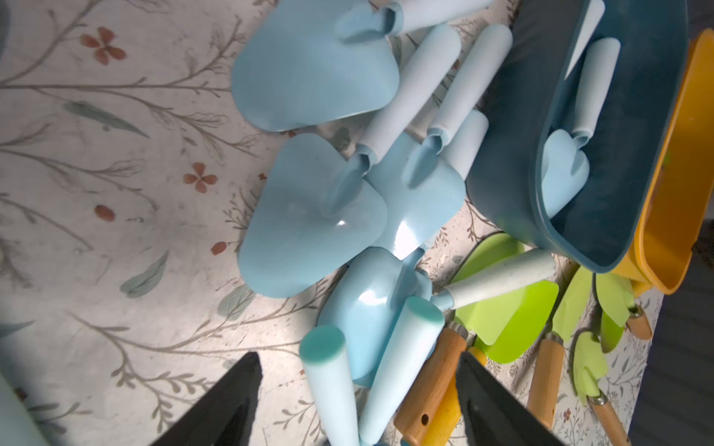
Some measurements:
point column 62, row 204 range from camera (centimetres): 11.0
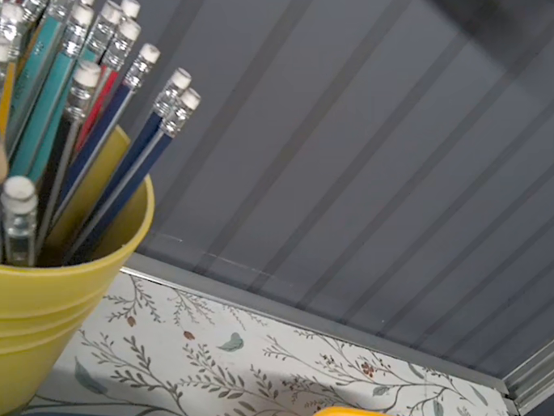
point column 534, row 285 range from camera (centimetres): 58.8
